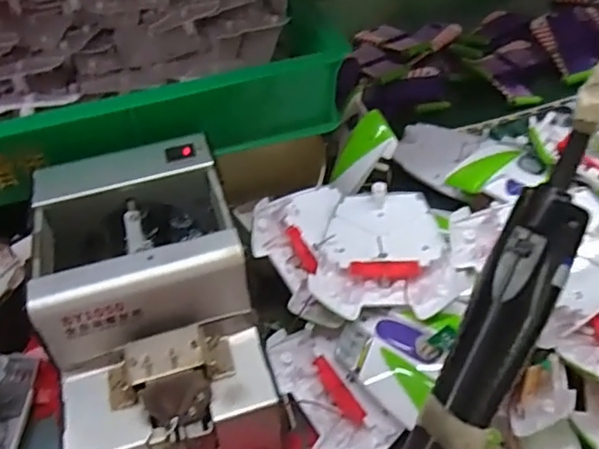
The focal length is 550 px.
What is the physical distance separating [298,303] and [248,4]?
29.8 cm

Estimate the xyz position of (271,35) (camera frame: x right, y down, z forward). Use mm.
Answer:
(-26, -170, 478)

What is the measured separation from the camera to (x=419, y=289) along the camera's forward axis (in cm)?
39.8

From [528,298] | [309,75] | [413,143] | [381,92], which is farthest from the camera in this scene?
[381,92]

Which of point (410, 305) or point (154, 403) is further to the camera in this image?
point (410, 305)

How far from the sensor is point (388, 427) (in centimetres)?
39.0

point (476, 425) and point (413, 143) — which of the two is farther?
point (413, 143)

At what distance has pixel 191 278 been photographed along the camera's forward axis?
12.86 inches

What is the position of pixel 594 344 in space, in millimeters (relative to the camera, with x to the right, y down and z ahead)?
(187, 73, 383)

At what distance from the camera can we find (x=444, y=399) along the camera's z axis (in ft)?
1.073

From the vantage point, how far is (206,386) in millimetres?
329

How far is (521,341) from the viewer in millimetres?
315

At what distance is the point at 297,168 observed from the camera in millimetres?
526

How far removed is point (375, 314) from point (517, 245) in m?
0.127

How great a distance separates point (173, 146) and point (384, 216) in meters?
0.171

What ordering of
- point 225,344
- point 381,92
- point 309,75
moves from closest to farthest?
1. point 225,344
2. point 309,75
3. point 381,92

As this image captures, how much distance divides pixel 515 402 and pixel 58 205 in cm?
31.6

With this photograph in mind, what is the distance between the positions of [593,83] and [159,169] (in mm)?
259

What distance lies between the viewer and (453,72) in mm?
689

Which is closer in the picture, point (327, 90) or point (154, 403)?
point (154, 403)

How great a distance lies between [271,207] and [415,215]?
0.110m

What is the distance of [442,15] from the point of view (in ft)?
4.548

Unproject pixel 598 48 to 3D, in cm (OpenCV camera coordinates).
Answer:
(35.7, -21.4, 66.8)
